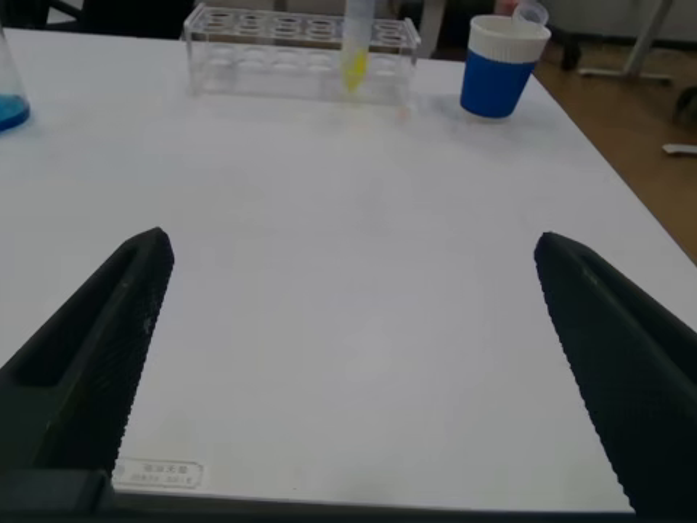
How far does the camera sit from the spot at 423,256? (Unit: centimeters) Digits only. 34.9
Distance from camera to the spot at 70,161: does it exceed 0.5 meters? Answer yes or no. No
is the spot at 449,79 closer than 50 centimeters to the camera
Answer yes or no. No
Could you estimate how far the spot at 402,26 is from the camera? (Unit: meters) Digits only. 0.529
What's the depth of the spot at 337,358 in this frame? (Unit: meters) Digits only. 0.274
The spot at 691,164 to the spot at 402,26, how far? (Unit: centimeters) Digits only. 211.6
